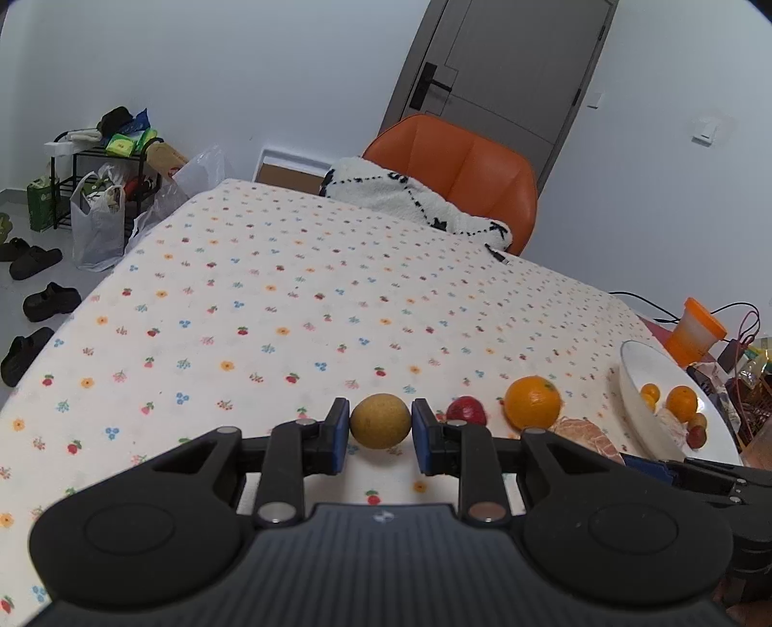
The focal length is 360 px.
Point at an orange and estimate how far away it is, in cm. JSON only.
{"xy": [531, 399], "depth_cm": 20.8}
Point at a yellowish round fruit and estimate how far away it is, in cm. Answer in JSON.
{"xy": [379, 423], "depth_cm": 14.8}
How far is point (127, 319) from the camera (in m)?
0.179
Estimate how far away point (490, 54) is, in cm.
126.2
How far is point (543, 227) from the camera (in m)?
1.629
